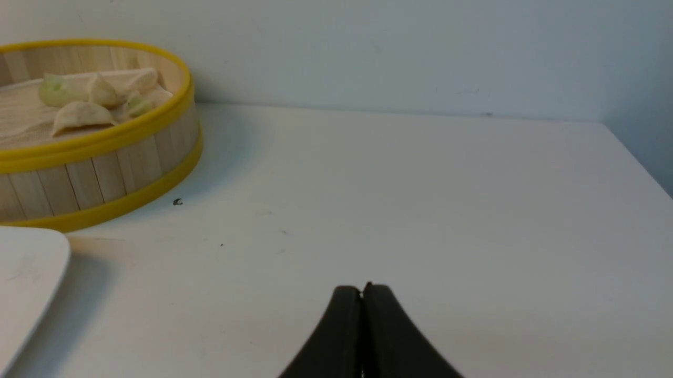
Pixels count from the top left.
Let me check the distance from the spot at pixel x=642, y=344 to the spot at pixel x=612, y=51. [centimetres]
33.9 cm.
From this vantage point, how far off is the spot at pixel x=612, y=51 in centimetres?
51.1 cm.
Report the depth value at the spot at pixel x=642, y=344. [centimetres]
30.1 cm.
